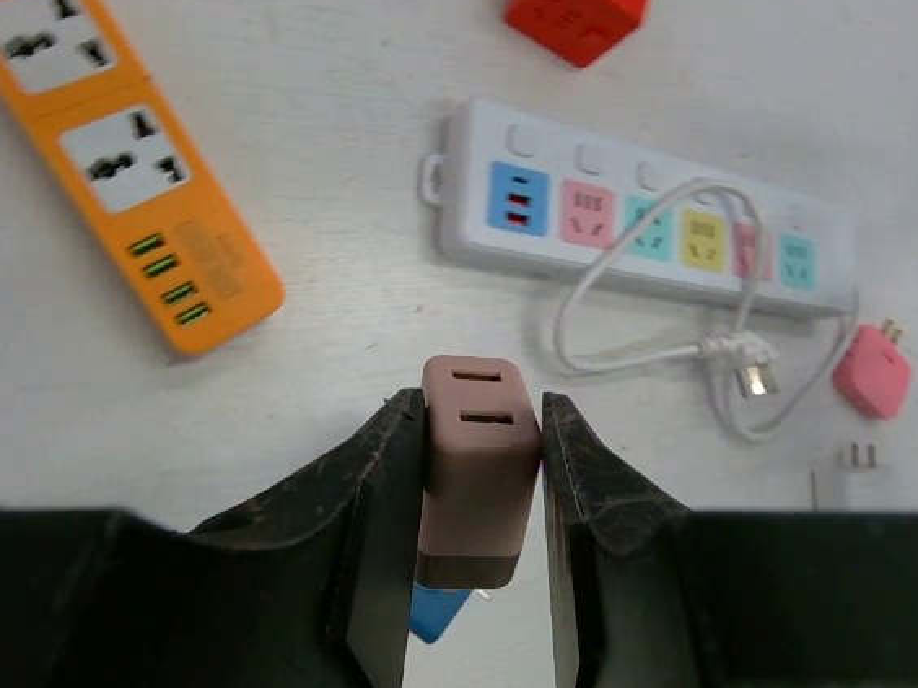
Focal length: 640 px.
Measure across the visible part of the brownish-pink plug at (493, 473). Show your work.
Physical span: about 1.6 cm
Edges: (427, 471), (536, 475)
Span in the image = sqrt((536 - 427)^2 + (475 - 471)^2) = 109 px
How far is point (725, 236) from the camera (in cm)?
39.1
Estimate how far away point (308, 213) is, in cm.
30.5
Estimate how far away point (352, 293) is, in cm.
31.2
